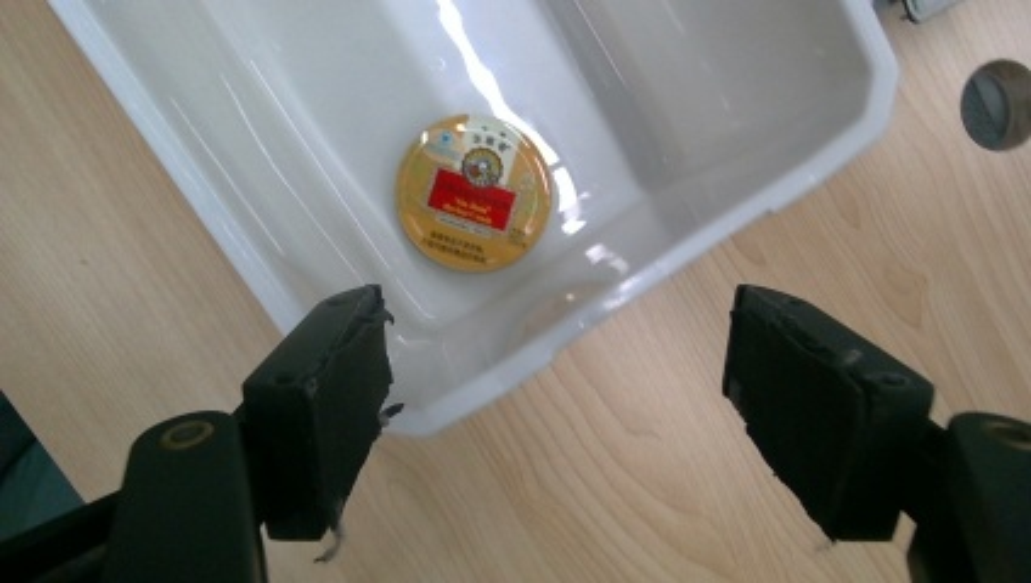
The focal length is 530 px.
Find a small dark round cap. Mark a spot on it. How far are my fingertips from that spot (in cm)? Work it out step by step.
Where the fingertips would meet: pixel (556, 321), depth ≈ 11.2 cm
Small dark round cap: pixel (998, 103), depth ≈ 28.6 cm
Ahead = object depth − fingertip depth = 28.6 − 11.2 = 17.4 cm
Right of the fingertips ≈ 25.4 cm
Down from the fingertips ≈ -10.9 cm
Straight-line distance = √(ahead² + right² + down²) = √(17.4² + 25.4² + (-10.9)²) = 32.7 cm
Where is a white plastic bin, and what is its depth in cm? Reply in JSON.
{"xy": [779, 193], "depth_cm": 14.8}
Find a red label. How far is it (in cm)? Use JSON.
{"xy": [475, 190], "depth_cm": 24.1}
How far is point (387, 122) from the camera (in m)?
0.25
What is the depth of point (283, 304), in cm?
13.5
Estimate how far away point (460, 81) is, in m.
0.26
